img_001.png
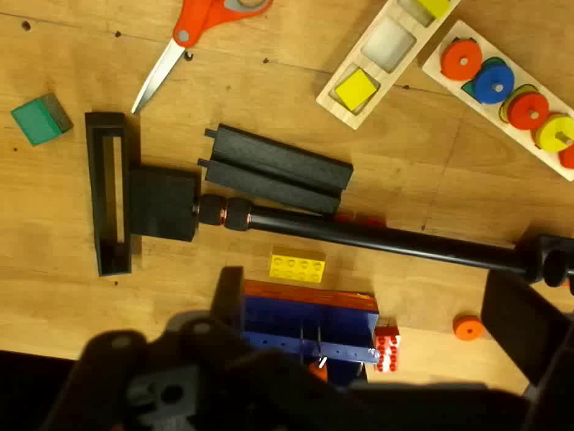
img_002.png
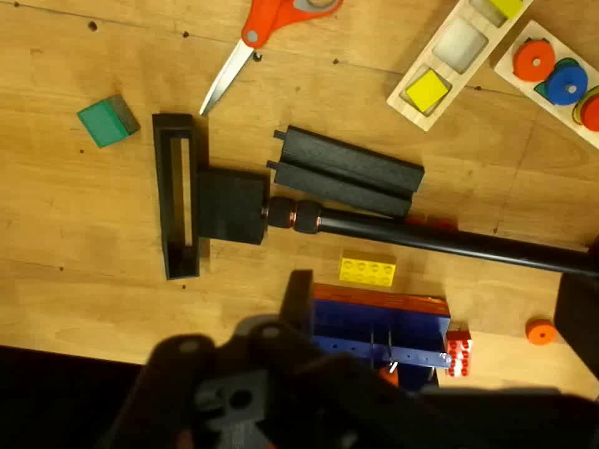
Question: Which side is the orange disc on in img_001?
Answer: Right.

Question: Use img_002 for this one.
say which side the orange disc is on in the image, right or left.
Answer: Right.

